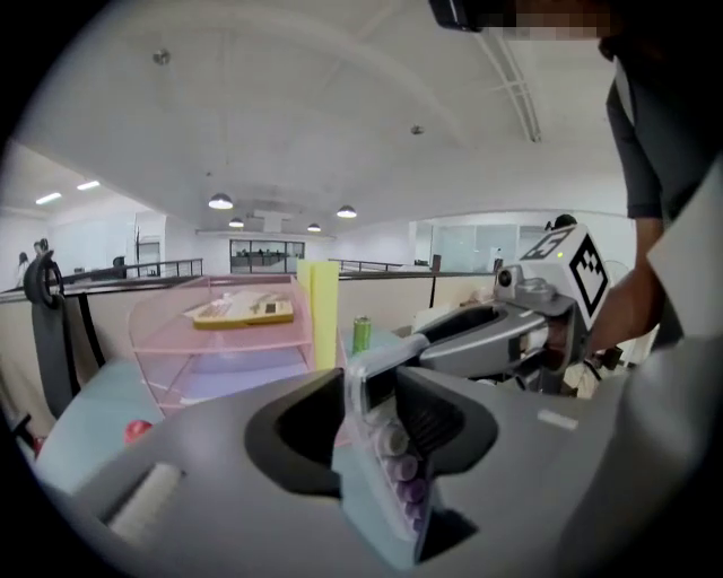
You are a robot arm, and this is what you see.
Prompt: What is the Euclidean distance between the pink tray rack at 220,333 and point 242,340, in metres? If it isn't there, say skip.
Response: Roughly 0.04 metres.

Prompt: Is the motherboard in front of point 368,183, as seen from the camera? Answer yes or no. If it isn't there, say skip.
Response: skip

